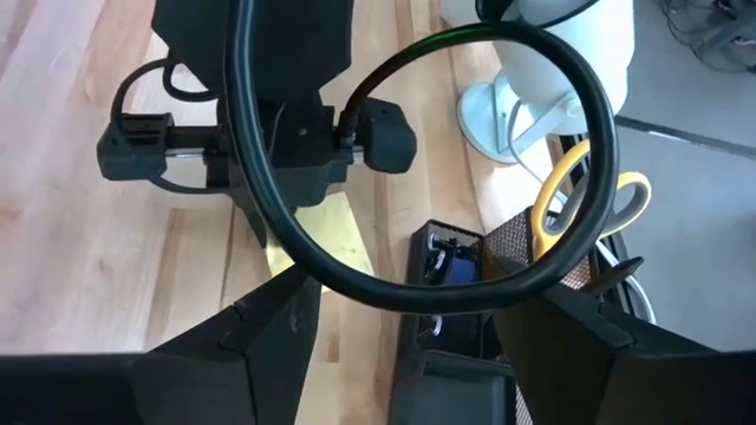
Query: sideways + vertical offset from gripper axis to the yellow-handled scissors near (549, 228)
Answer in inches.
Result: Move the gripper 4.1 inches right and 1.8 inches down.
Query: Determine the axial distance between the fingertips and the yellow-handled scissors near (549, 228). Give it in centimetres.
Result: 13.8 centimetres or so.
